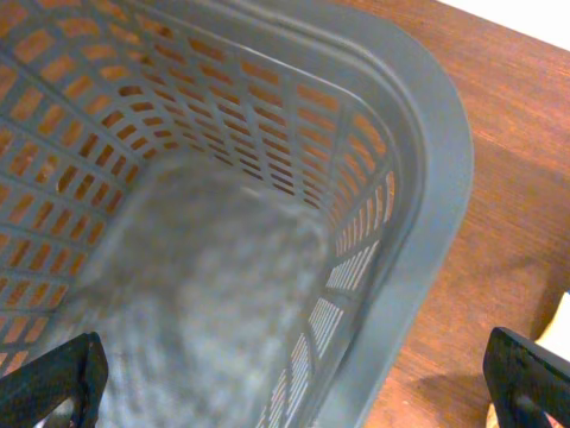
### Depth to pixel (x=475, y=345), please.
384 mm, roughly.

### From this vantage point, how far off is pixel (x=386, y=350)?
Around 130 mm.

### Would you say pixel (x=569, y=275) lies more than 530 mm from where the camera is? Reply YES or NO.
NO.

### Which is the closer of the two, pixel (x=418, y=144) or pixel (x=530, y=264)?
Pixel (x=418, y=144), by the look of it.

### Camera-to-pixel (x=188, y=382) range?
About 381 mm.

